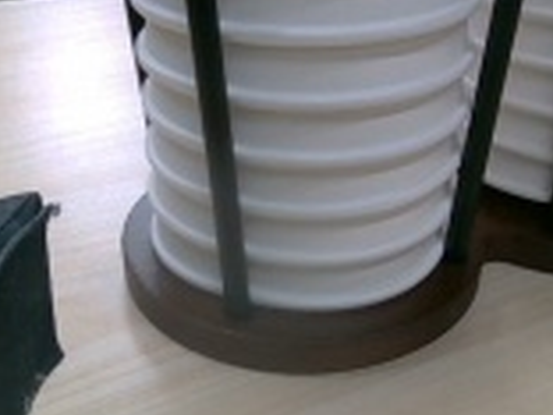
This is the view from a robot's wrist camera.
Input: How far is the spot at (274,101) from where the picture was taken? Use mm.
Output: 166mm
Input: Can the camera see the ribbed stacks right now? Reply YES or NO.
Output: YES
